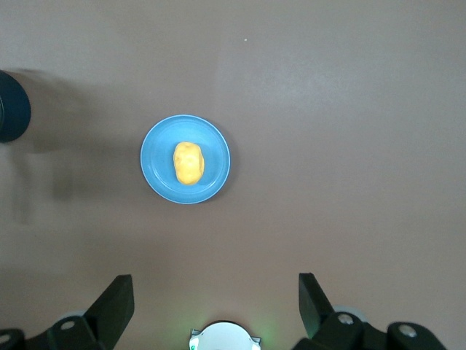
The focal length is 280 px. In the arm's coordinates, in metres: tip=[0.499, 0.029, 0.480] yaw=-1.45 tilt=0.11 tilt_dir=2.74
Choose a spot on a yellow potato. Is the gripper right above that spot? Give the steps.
Yellow potato: at (188, 160)
Going straight down, the gripper lands at: (239, 158)
Gap right in the picture ≈ -0.104 m
Gap up in the picture ≈ 0.005 m
Picture right, in the arm's axes = (cos(yaw), sin(yaw)) = (cos(-1.45), sin(-1.45)) = (0.121, -0.993)
Picture up, in the arm's axes = (-sin(yaw), cos(yaw)) = (0.993, 0.121)
Move = gap right * picture right + gap up * picture up = -0.104 * (0.121, -0.993) + 0.005 * (0.993, 0.121) = (-0.008, 0.104) m
New position = tip + move = (0.499, 0.029) + (-0.008, 0.104) = (0.491, 0.133) m
Length of the move = sqrt((-0.008)^2 + 0.104^2) = 0.104 m
Lined up (within 0.02 m)? 0.104 >= 0.02, so no
